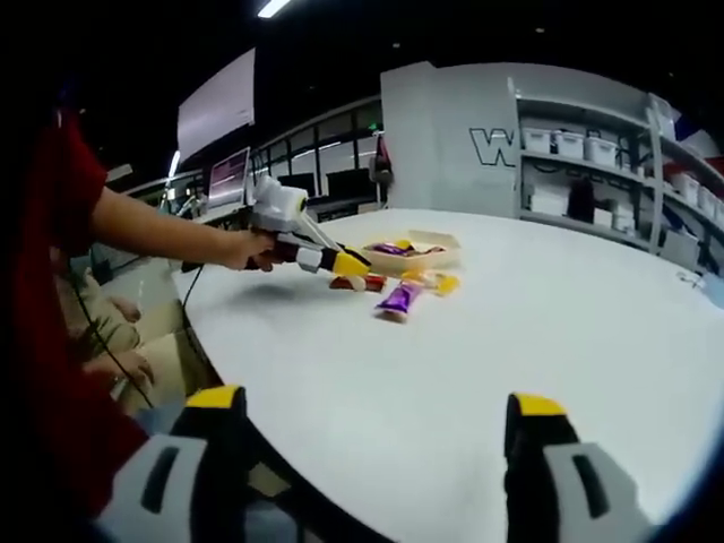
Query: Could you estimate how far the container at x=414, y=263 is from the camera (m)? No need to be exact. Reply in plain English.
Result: The camera is 0.37 metres from the container at x=414, y=263.
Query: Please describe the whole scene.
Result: A person in a red top holds a gripper with a yellow tip over a large white table, near some colourful packets and an open, pale box. Behind the table are a light wall and shelves holding white bins, with screens off to the left. The yellow-tipped jaws of another gripper frame the bottom of the view.
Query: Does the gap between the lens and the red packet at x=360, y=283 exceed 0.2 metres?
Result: yes
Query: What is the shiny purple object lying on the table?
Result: A wrapped snack packet
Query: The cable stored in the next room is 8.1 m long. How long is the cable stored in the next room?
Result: 8.1 m
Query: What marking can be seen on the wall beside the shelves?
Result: The wall has large letters on it, including a dark-outlined W.
